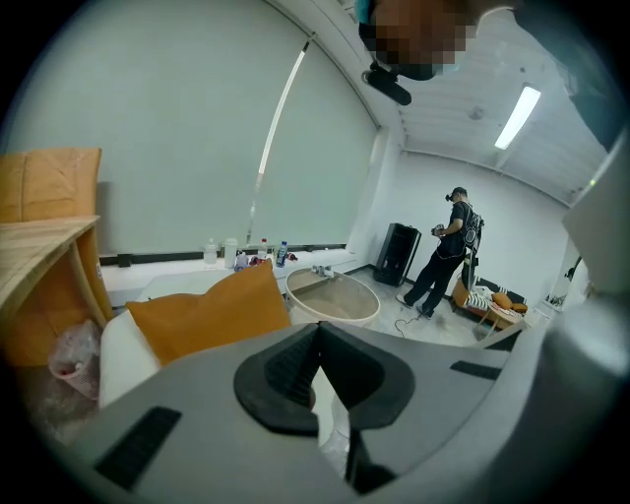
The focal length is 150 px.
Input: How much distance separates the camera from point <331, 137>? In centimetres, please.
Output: Roughly 137.9 cm.
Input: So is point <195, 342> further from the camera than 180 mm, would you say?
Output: Yes.
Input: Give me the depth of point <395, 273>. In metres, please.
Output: Roughly 2.541 m.
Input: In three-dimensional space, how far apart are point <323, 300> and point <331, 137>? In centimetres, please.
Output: Roughly 165.5 cm.
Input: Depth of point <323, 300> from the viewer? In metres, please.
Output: Roughly 1.211 m.
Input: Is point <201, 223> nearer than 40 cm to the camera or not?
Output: No.
